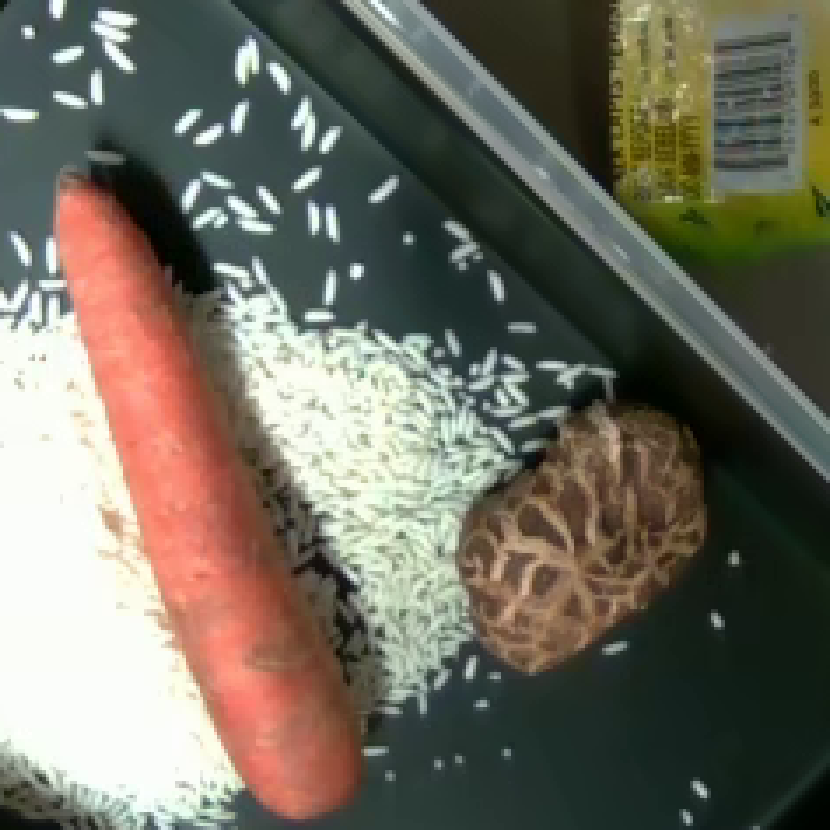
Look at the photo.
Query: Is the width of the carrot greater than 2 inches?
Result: no
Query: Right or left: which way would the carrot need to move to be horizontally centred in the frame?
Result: right
